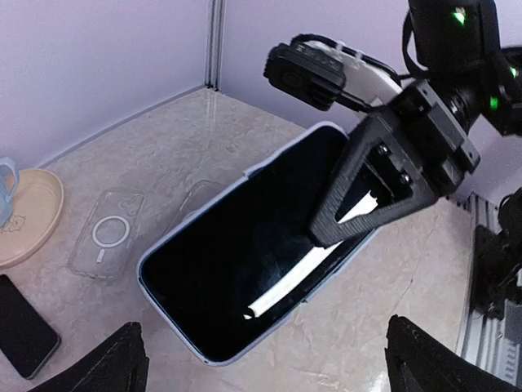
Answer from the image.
Which way and how far, on each of its three axes, should the hand travel to reach the phone?
Options: left 0.257 m; down 0.152 m; forward 0.062 m | right 0.257 m; down 0.152 m; forward 0.062 m | left 0.257 m; up 0.152 m; forward 0.062 m | right 0.257 m; up 0.152 m; forward 0.062 m
left 0.257 m; down 0.152 m; forward 0.062 m
